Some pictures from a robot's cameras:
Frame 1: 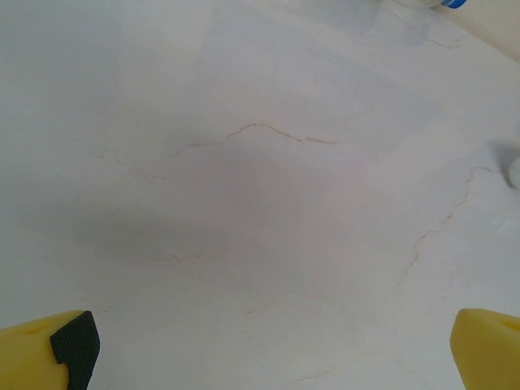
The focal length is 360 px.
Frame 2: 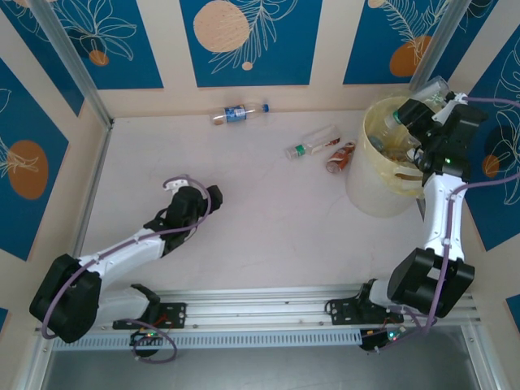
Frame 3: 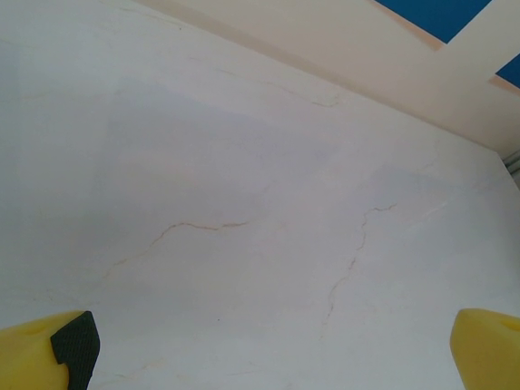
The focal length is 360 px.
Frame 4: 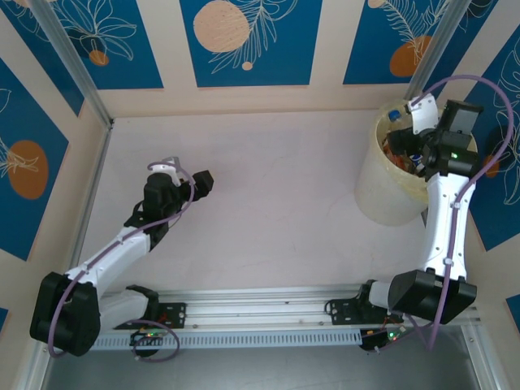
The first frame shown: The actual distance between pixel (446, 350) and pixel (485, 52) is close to 41cm.
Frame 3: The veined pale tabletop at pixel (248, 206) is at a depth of 34cm.
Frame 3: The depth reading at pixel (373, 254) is 38cm.
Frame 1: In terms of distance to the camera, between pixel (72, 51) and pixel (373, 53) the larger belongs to pixel (373, 53).
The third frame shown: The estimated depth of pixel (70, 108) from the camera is 30cm.
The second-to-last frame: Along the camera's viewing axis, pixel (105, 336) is 22cm out.
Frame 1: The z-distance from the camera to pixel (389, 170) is 29cm.
